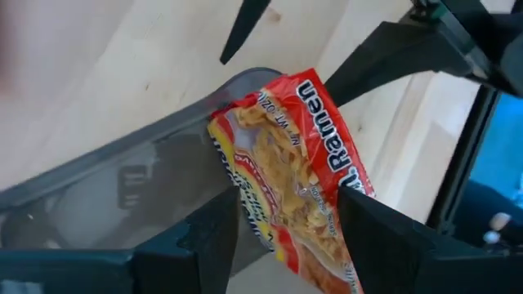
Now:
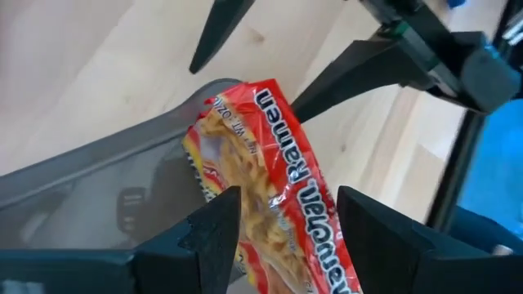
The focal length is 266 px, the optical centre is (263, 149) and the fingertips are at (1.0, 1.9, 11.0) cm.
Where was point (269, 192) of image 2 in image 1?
[311, 180]
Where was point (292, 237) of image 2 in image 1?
[332, 221]
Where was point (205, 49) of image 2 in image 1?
[235, 42]
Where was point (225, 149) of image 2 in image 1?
[262, 138]
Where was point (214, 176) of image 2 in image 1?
[246, 163]
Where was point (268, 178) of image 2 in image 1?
[309, 167]
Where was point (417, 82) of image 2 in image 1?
[454, 68]
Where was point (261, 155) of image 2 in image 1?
[304, 146]
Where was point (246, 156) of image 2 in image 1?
[288, 147]
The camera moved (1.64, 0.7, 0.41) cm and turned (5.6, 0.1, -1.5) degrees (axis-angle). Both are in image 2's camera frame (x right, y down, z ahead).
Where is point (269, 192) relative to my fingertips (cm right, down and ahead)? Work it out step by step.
In image 1: (311, 180)
Lens distortion: small
Corrected for the turn = (311, 180) rotated by (-5.6, -0.1, 1.5) degrees = (310, 208)
Shift in x = 310 - 269 = 41 px
Pixels from centre = 310 - 263 = 47 px
Depth = (focal length * move right - pixels from centre * move ahead) / shift = (266 * 1.64 - 47 * 0.41) / 41 = (436.24 - 19.27) / 41 = 416.97 / 41 = 10.2 cm
Right of the camera = (x - centre x) * depth / focal length = (269 - 263) * 10.2 / 266 = 0.2 cm
Down from the camera = (y - centre y) * depth / focal length = (192 - 149) * 10.2 / 266 = 1.6 cm
From the fingertips = (right, down, depth) - fingertips = (0.2, 1.6, 10.2) - (1.0, 1.9, 11.0) = (-0.8, -0.3, -0.8) cm
If I closed now, would that point be between the fingertips? yes
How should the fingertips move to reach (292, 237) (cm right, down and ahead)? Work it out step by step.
In image 1: (332, 221)
Lens distortion: small
Corrected for the turn = (332, 221) rotated by (-5.6, -0.1, 1.5) degrees = (331, 252)
Shift in x = 331 - 292 = 39 px
Pixels from centre = 331 - 263 = 68 px
Depth = (focal length * move right - pixels from centre * move ahead) / shift = (266 * 1.64 - 68 * 0.41) / 39 = (436.24 - 27.88) / 39 = 408.36 / 39 = 10.5 cm
Right of the camera = (x - centre x) * depth / focal length = (292 - 263) * 10.5 / 266 = 1.1 cm
Down from the camera = (y - centre y) * depth / focal length = (237 - 149) * 10.5 / 266 = 3.5 cm
From the fingertips = (right, down, depth) - fingertips = (1.1, 3.5, 10.5) - (1.0, 1.9, 11.0) = (0.1, 1.6, -0.5) cm
If I closed now, would that point be between the fingertips? maybe
